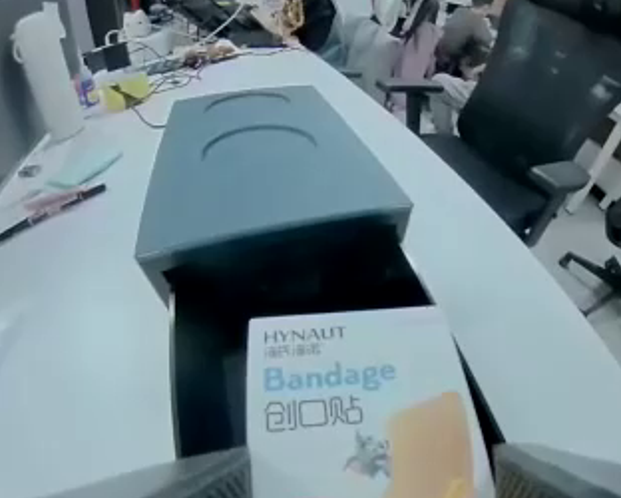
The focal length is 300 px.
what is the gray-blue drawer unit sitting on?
on the white desk
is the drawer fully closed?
No, the drawer is pulled open.
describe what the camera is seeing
A white Hynaut bandage box is at the open drawer of a dark gray-blue box on a white desk, with pens and cables on the desk and office chairs behind.
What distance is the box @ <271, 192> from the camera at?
approx. 0.174 meters
